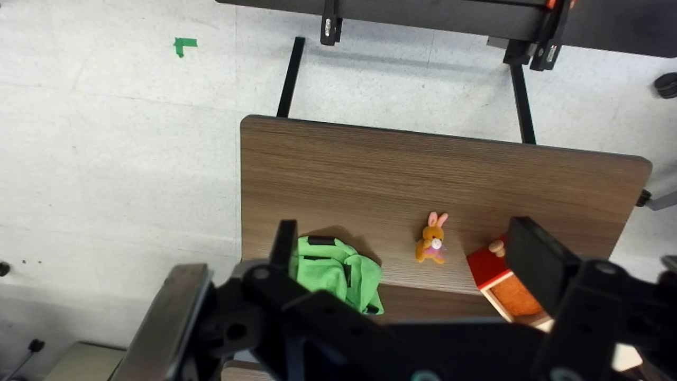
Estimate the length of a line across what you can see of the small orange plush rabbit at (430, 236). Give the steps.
Real span ≈ 8.2 cm
Opposite edges: (429, 257), (433, 211)
Apparent span = sqrt((433 - 429)^2 + (257 - 211)^2) = 46 px
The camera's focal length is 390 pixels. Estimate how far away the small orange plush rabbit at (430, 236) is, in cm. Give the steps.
Distance = focal length * real span / apparent span = 390 * 8.2 / 46 = 69.5 cm
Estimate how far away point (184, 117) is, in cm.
147.4
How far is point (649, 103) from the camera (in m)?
1.286
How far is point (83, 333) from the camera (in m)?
2.120
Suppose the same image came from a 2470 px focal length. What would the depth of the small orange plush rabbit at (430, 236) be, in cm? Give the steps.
Distance = focal length * real span / apparent span = 2470 * 8.2 / 46 = 440.3 cm
